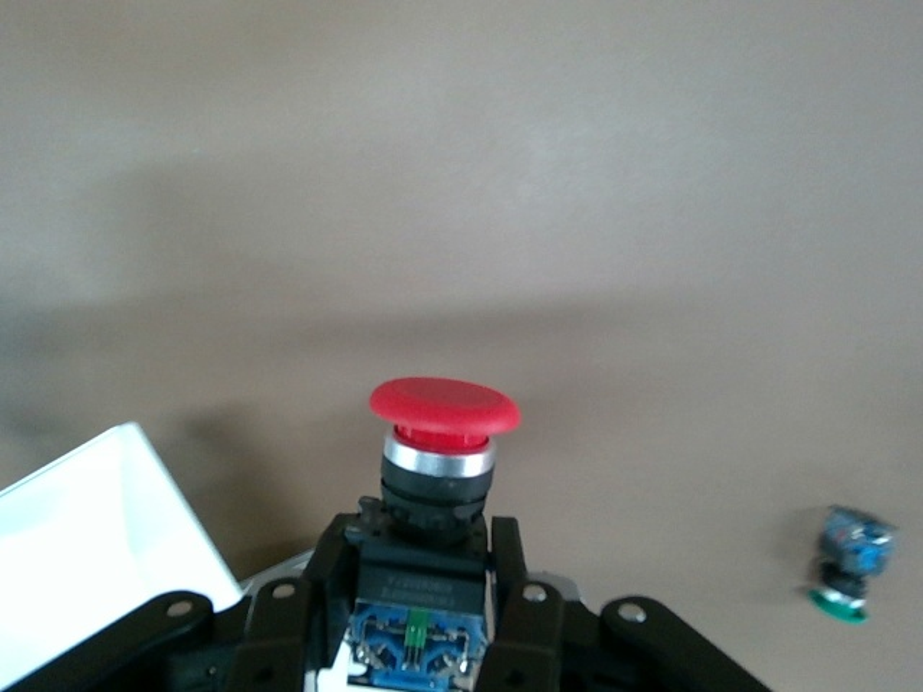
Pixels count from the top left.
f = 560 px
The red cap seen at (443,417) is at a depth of 0.143 metres.
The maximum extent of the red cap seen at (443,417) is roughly 0.039 metres.
